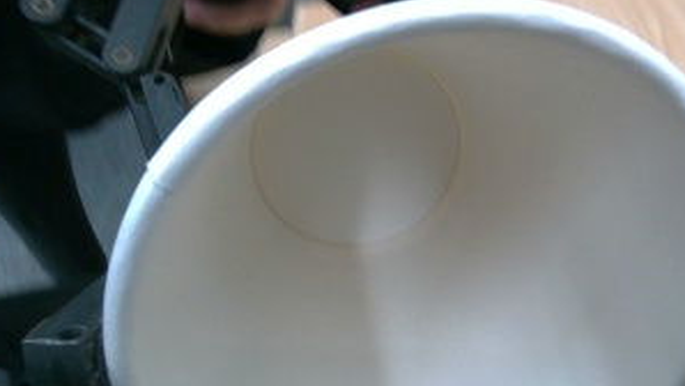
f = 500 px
Where along the depth axis is the spot at pixel (355, 279), counting from the camera?
A: 11.1 centimetres B: 6.6 centimetres
Answer: A
Compute the depth of the spot at pixel (479, 173) in camera coordinates.
A: 34.9 centimetres B: 19.0 centimetres C: 10.4 centimetres
Answer: C
In this picture, how far from the camera is the spot at pixel (385, 320)?
A: 7.1 centimetres B: 14.8 centimetres C: 21.5 centimetres D: 10.2 centimetres
Answer: D
